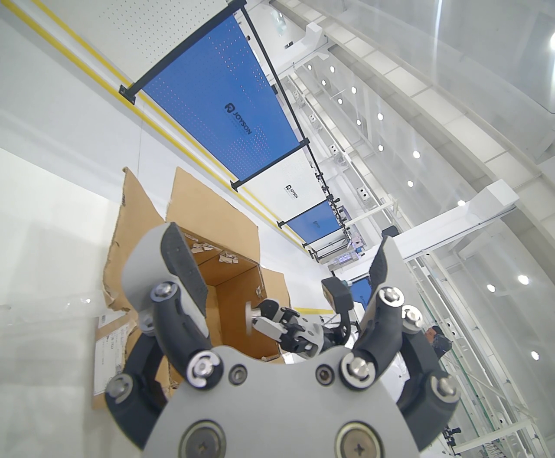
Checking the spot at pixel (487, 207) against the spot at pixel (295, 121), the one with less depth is the spot at pixel (295, 121).
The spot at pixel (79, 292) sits thirty-two centimetres from the camera.
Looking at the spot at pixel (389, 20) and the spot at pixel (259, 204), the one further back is the spot at pixel (389, 20).
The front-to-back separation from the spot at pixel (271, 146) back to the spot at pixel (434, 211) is five hundred twenty-five centimetres.
